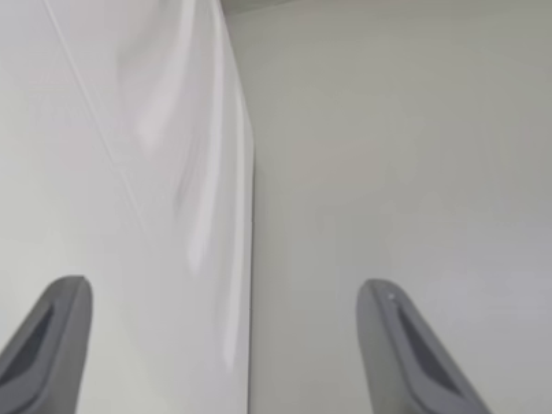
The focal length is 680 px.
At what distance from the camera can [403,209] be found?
0.605 m

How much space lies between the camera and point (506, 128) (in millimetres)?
654

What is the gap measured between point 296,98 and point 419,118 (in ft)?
0.459

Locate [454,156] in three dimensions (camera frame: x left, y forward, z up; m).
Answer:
(-0.162, 0.641, 0.046)

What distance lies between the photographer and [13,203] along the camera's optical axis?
219 mm

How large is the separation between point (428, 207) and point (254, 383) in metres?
0.221

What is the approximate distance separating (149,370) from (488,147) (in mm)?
450

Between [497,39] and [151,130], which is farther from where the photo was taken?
[497,39]

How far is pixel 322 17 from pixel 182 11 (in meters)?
0.468

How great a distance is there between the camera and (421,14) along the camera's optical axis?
0.823 metres

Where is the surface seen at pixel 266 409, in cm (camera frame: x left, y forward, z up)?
(0.8, 48.0, -14.3)

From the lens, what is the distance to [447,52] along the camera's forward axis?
2.485 feet

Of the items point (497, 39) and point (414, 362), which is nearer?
point (414, 362)

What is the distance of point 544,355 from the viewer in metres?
0.478

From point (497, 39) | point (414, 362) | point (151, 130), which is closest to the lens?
point (414, 362)

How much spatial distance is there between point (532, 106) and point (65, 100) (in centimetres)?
54.9

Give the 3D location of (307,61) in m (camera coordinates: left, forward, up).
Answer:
(-0.035, 0.800, 0.173)

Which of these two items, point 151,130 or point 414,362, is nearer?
point 414,362

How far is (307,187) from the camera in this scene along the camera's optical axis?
2.116 ft

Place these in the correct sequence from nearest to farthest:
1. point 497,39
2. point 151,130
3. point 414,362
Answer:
point 414,362
point 151,130
point 497,39

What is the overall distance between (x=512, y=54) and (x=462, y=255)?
0.948 ft

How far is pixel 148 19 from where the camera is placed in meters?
0.341

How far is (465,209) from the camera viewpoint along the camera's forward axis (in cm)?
59.2
